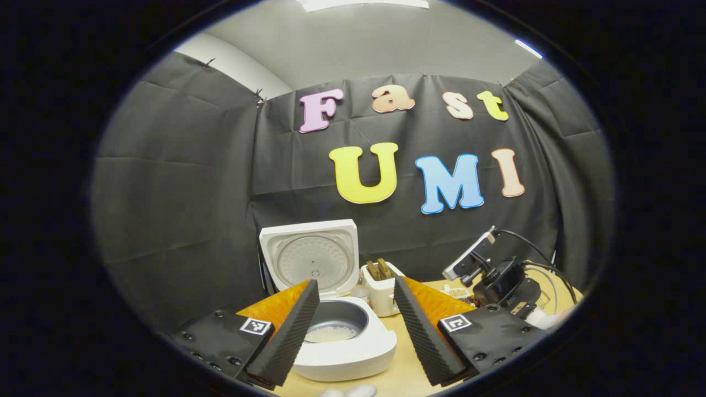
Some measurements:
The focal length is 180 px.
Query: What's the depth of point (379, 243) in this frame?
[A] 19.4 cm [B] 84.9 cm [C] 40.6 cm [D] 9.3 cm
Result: [B] 84.9 cm
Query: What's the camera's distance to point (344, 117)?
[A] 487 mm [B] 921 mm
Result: [B] 921 mm
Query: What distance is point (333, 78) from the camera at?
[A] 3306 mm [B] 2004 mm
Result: [B] 2004 mm
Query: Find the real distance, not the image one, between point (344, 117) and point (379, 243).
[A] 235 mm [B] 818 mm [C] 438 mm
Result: [B] 818 mm
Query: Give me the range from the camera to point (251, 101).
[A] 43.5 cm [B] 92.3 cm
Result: [B] 92.3 cm
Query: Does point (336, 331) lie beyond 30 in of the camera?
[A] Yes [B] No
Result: [B] No
